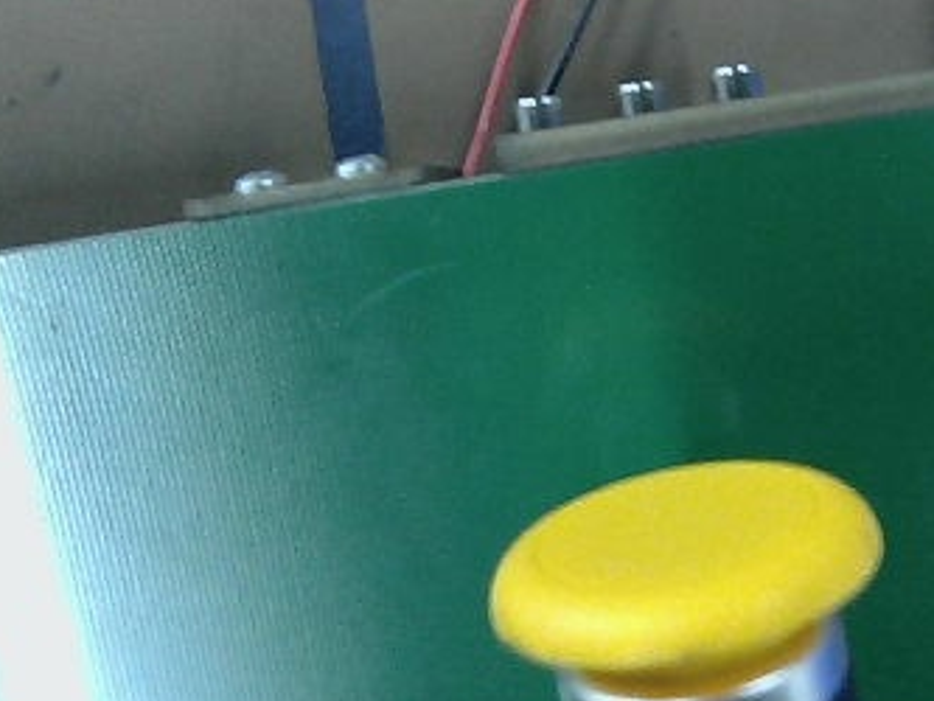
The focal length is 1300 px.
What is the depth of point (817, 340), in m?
0.189
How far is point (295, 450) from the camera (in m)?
0.188
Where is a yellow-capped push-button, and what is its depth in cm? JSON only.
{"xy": [674, 584], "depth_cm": 14.5}
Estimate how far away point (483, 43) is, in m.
0.249
